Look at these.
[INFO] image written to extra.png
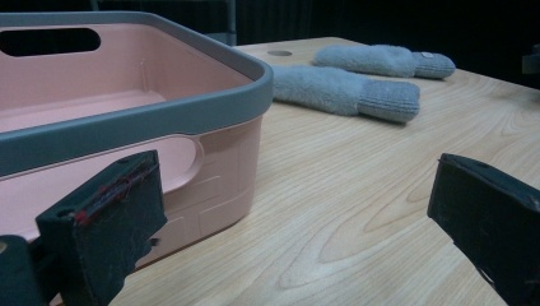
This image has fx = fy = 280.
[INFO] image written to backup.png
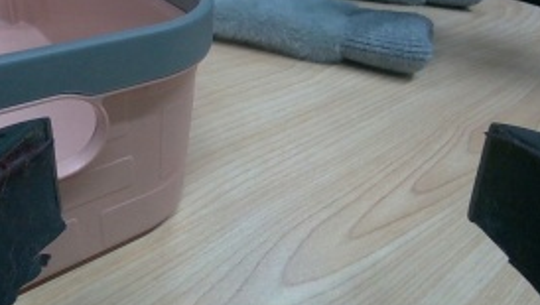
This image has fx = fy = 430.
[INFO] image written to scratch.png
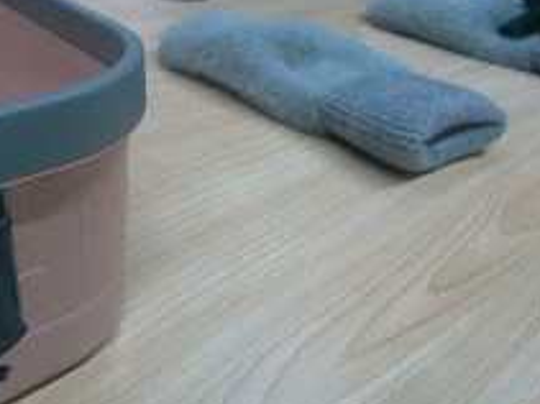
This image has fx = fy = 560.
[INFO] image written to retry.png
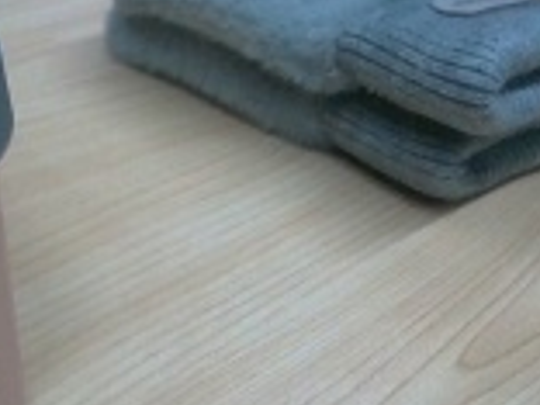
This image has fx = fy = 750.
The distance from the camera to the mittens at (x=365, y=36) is 0.257 metres.
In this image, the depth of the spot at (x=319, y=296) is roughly 0.222 metres.
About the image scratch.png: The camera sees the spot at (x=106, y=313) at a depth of 0.161 metres.
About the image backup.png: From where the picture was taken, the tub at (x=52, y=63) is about 0.097 metres away.
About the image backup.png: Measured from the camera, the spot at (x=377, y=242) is 0.187 metres away.
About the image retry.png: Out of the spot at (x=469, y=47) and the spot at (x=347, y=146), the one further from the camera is the spot at (x=347, y=146).
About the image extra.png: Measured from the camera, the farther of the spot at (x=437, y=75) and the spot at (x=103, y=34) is the spot at (x=437, y=75).
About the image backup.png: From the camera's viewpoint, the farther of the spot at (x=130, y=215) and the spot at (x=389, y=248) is the spot at (x=389, y=248).
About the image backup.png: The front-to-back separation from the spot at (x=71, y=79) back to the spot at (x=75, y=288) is 0.045 metres.
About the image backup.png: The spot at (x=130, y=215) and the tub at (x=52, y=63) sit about 0.074 metres from each other.
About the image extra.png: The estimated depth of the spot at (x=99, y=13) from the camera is 0.281 metres.
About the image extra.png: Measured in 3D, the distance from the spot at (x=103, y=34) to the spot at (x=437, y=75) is 0.474 metres.
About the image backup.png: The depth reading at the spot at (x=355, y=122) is 0.262 metres.
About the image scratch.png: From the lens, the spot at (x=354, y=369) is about 0.175 metres away.
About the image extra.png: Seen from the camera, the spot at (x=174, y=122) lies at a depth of 0.105 metres.
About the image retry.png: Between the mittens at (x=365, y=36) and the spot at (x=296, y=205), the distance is 0.061 metres.
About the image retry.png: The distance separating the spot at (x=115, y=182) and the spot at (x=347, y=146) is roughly 0.087 metres.
